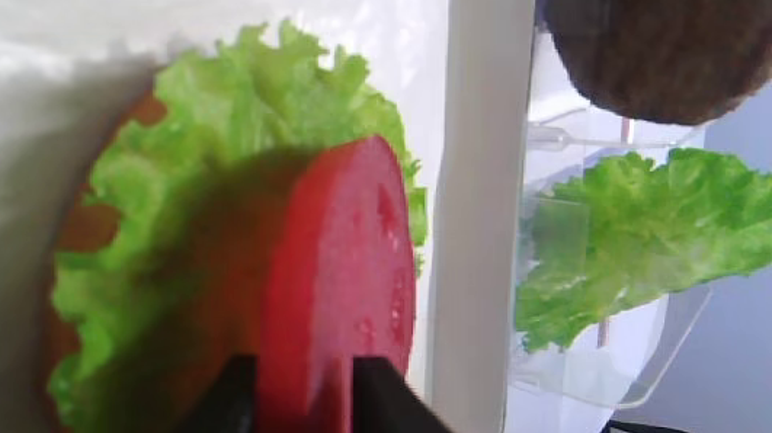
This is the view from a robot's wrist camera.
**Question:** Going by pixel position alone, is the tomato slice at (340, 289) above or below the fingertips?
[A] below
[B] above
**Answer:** B

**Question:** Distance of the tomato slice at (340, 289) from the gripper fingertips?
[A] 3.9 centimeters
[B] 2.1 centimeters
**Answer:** B

